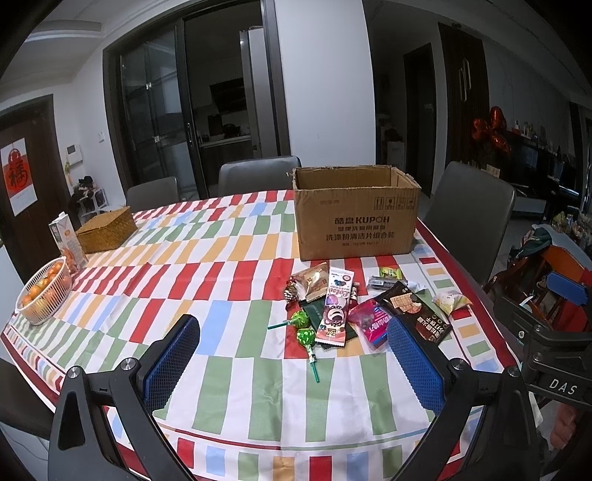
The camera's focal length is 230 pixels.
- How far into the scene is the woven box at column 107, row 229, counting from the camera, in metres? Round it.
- Maybe 0.56 metres.
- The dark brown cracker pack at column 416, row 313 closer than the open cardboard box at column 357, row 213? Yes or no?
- Yes.
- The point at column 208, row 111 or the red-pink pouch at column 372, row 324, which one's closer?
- Should be the red-pink pouch at column 372, row 324.
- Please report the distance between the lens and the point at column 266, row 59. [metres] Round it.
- The camera is 1.14 metres from the point at column 266, row 59.
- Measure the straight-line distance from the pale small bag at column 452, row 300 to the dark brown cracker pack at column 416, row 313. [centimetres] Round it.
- About 7 centimetres.
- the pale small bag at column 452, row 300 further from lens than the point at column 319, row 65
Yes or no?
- No.
